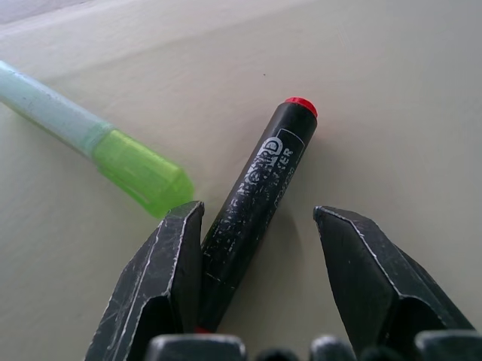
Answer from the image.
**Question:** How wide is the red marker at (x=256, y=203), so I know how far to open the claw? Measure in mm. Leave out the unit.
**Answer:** 17

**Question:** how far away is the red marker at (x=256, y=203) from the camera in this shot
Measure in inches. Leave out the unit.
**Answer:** 4.0

